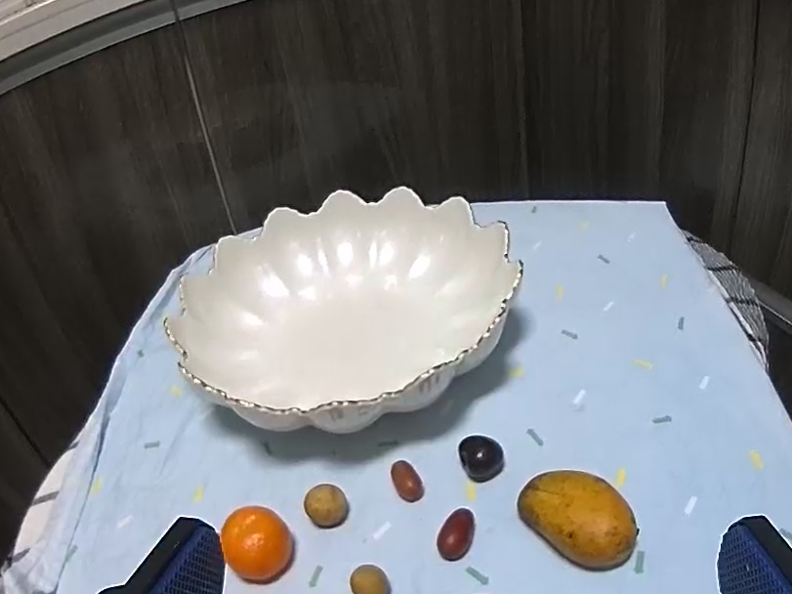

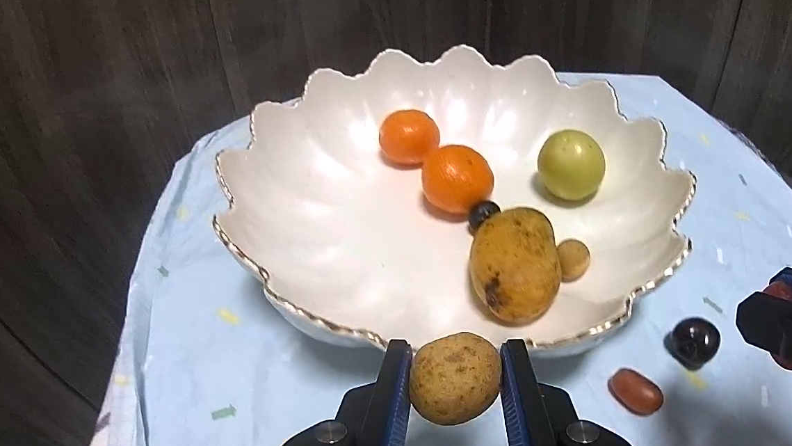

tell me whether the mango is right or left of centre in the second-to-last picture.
right
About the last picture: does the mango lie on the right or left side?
right
